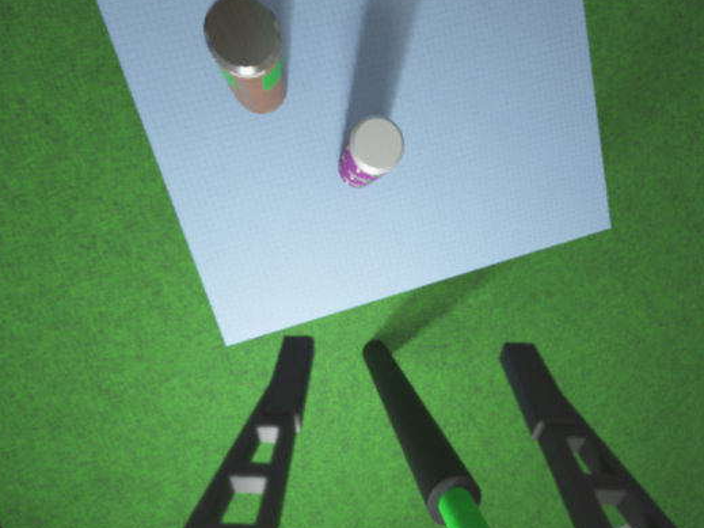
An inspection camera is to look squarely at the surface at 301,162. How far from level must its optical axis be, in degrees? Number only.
90
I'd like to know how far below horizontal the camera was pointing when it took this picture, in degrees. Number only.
80
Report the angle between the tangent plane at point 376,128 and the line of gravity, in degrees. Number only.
90
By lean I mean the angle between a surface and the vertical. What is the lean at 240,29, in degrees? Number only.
90
